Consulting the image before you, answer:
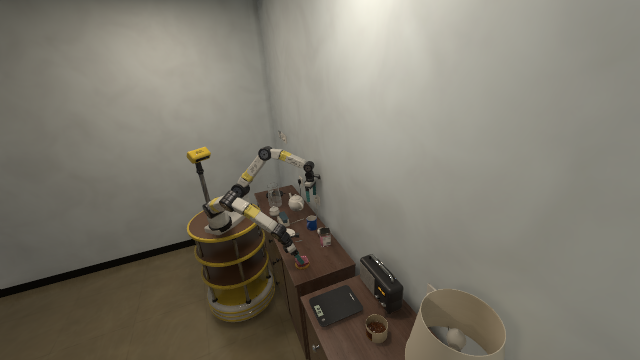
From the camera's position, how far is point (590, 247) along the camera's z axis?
571 millimetres

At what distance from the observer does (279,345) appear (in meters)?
2.11

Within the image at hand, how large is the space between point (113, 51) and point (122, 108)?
504 millimetres

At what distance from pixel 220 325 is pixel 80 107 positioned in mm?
2363

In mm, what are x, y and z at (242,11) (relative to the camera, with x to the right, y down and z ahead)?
(-782, -1701, 2701)

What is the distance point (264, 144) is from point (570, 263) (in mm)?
3008

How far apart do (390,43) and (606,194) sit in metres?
0.79

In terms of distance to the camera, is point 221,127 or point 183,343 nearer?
point 183,343

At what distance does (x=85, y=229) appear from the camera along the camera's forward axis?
2.85 m

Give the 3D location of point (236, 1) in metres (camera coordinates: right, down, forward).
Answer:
(-0.827, -1.769, 2.652)

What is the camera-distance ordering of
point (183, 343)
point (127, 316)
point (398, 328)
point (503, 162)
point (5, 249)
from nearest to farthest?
point (503, 162), point (398, 328), point (183, 343), point (127, 316), point (5, 249)

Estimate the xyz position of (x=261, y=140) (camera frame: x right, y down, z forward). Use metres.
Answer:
(-0.709, -0.479, 3.243)

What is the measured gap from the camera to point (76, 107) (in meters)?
2.47

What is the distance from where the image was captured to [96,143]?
8.601 feet

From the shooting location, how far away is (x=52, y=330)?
236.6 cm

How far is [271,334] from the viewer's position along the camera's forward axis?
2.20 meters

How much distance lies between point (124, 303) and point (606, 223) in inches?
133.80

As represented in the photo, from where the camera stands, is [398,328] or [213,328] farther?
[213,328]

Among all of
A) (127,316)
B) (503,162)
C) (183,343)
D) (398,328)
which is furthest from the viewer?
(127,316)

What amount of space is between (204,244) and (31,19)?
229.1cm

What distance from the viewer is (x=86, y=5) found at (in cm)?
225.8

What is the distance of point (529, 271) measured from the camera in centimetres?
70.4

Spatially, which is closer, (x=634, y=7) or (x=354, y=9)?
(x=634, y=7)
